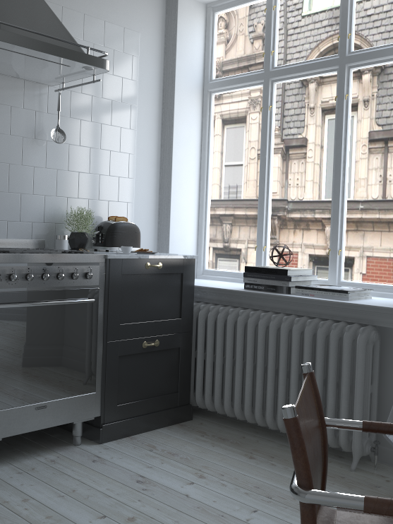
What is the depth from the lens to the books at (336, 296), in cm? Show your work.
Edges: (301, 294), (371, 298)
Real span across the view ≈ 40.0 cm
Span in the image = √((371 - 301)² + (298 - 294)²) = 70 px
Focal length ≈ 630 px
Distance = focal length · real span / span in the image = 630 · 40.0 / 70 = 360.0 cm
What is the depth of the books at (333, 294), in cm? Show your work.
Edges: (294, 292), (371, 295)
Real span across the view ≈ 43.8 cm
Span in the image = √((371 - 294)² + (295 - 292)²) = 77 px
Distance = focal length · real span / span in the image = 630 · 43.8 / 77 = 358.4 cm
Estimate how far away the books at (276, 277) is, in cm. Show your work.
Edges: (243, 277), (317, 277)
Real span across the view ≈ 44.9 cm
Span in the image = 317 - 243 = 74 px
Distance = focal length · real span / span in the image = 630 · 44.9 / 74 = 382.3 cm
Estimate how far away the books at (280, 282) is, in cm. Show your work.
Edges: (243, 281), (315, 281)
Real span across the view ≈ 43.7 cm
Span in the image = 315 - 243 = 72 px
Distance = focal length · real span / span in the image = 630 · 43.7 / 72 = 382.4 cm
